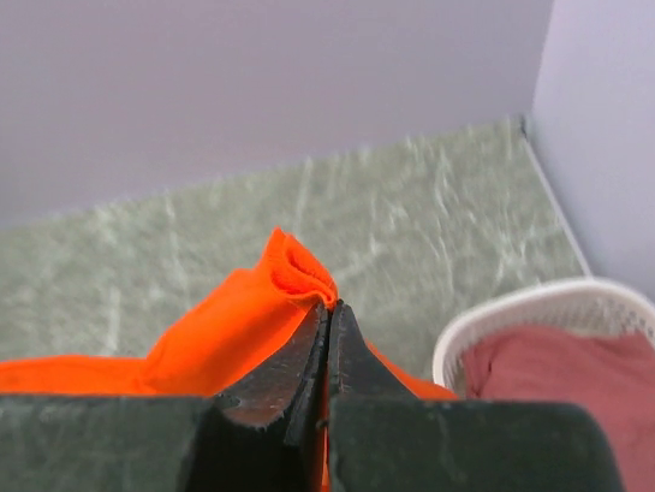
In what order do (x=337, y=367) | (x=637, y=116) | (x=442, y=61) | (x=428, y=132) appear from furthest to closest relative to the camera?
1. (x=428, y=132)
2. (x=442, y=61)
3. (x=637, y=116)
4. (x=337, y=367)

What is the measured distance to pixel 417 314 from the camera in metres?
0.593

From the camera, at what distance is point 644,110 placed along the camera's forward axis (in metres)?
0.453

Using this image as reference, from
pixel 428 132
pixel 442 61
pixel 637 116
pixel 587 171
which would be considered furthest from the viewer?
pixel 428 132

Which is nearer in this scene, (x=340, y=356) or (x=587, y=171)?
(x=340, y=356)

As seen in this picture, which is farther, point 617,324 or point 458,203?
point 458,203

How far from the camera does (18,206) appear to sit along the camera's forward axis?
798 mm

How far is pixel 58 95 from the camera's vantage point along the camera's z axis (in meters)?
0.642

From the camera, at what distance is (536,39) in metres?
0.637

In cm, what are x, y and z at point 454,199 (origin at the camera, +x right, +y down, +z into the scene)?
(18.4, -6.8, 67.7)

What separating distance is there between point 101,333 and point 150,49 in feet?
1.264

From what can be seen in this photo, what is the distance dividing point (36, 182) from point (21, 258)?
12.5 centimetres

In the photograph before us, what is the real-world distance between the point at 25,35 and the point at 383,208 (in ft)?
1.622

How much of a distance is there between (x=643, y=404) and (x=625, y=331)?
0.261ft

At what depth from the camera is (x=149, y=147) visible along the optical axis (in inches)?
28.61

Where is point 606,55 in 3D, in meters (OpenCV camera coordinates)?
(0.303, -0.207, 0.500)

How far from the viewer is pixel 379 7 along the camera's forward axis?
1.918ft

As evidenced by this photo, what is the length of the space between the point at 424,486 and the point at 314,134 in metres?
0.733

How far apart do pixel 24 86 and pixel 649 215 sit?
76.3 centimetres

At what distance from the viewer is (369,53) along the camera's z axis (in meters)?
0.635

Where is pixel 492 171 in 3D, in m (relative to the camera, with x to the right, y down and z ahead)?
(0.244, -0.110, 0.692)

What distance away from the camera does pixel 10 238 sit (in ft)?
2.634

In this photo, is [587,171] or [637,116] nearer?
[637,116]
